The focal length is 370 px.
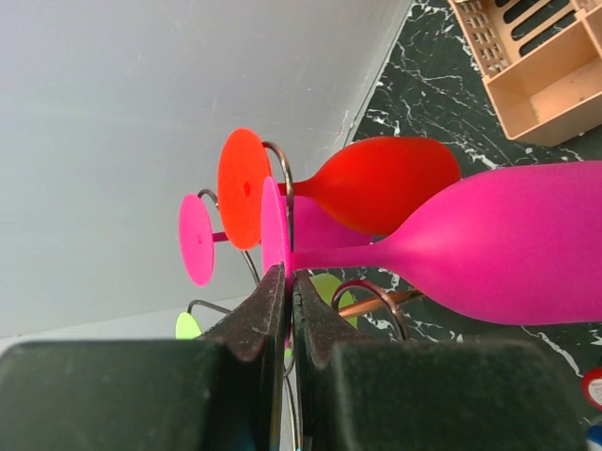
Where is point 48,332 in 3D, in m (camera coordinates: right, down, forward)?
(-0.427, 0.181, 0.633)

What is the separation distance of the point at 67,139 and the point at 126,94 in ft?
0.31

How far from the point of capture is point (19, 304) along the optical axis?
565mm

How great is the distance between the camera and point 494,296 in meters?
0.15

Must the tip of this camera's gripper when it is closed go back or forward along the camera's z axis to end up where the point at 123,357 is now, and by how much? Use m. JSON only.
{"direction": "back", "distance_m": 0.117}

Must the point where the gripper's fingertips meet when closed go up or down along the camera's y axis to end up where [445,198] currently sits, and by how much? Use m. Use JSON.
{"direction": "up", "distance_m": 0.032}

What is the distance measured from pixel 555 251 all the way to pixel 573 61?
0.30 meters

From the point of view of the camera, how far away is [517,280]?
14.9cm

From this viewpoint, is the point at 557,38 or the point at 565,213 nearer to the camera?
the point at 565,213

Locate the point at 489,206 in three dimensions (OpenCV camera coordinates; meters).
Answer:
(0.083, -0.009, 0.155)

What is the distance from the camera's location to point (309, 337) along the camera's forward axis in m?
0.08

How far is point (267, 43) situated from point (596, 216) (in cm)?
45.3

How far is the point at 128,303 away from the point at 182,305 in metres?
0.11

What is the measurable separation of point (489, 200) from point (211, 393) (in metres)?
0.15

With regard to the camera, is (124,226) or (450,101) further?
(124,226)

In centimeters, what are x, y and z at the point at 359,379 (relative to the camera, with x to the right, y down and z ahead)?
(0.6, 1.3, 3.1)

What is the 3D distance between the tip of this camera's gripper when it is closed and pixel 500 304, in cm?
9.1

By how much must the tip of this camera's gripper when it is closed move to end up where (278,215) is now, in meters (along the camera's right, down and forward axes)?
(-0.004, -0.024, 0.000)

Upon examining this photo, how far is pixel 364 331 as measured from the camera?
624 mm

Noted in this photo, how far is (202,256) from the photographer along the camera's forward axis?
294mm

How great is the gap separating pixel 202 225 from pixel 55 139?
0.30m

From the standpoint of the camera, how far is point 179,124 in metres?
0.51

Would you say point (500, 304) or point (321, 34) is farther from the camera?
point (321, 34)

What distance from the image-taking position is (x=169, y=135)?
51.8cm

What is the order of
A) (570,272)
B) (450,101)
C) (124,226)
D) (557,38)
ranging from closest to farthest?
(570,272) → (557,38) → (450,101) → (124,226)

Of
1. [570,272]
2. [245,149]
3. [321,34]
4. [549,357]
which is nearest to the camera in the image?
[570,272]

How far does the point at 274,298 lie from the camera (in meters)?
0.10
